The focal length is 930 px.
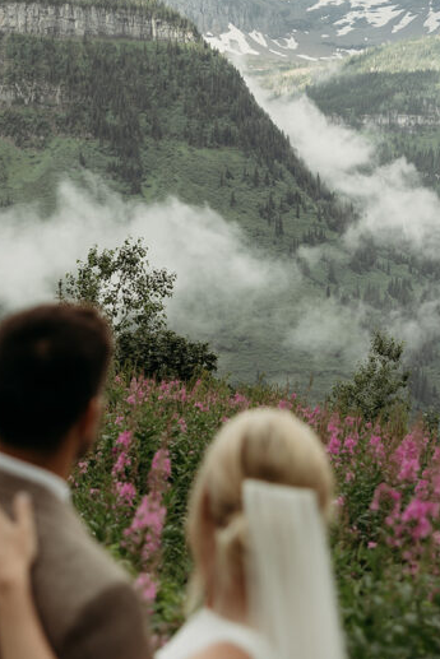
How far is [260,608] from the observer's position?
2.05 m

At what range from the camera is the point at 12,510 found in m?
1.96

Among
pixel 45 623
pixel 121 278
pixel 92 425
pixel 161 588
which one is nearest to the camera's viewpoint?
pixel 45 623

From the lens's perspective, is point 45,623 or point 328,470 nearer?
point 45,623

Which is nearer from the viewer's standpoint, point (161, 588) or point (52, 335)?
point (52, 335)

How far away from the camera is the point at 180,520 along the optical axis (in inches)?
339

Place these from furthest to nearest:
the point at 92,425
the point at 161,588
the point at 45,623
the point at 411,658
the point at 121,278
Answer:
1. the point at 121,278
2. the point at 161,588
3. the point at 411,658
4. the point at 92,425
5. the point at 45,623

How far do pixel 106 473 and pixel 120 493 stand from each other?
1802 mm

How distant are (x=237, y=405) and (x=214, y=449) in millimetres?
10696

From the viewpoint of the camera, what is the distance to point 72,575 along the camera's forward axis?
1.87 m

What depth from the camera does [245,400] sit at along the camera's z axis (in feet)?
44.3

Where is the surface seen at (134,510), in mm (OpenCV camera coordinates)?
(-657, 1391, 7081)

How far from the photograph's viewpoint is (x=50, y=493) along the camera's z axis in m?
2.03

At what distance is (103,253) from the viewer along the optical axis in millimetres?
43968

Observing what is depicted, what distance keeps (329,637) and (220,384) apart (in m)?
15.1

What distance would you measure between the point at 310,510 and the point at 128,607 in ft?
1.54

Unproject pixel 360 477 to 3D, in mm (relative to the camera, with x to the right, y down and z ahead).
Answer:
(1347, 1433, 9058)

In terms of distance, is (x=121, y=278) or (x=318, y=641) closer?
(x=318, y=641)

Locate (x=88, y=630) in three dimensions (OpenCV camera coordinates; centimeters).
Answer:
(-26, 60, 184)

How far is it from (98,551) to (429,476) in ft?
14.7

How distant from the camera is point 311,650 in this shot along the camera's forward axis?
2.05 m

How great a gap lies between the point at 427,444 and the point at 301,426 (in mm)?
8306

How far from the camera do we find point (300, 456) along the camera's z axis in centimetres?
212
